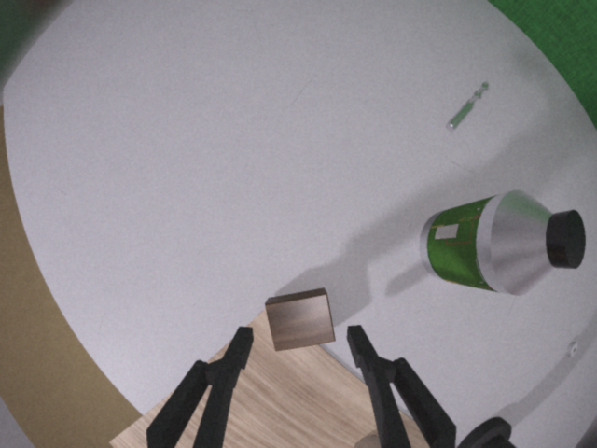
How much distance lies between pixel (430, 340) and the bottle at (501, 243), point to point? Measure in centimetres. Round it. Leave out the unit. 14
From where this photo was taken, how far away is the bottle at (501, 243)? Measure in centimetres. Round it. Leave out the unit. 10
Estimate depth: the block at (299, 319). Measure in centimetres. Round it. Leave out the unit. 17
What's the depth of pixel (218, 169) in this frame? Measure in centimetres. Round it. Leave out the unit. 21
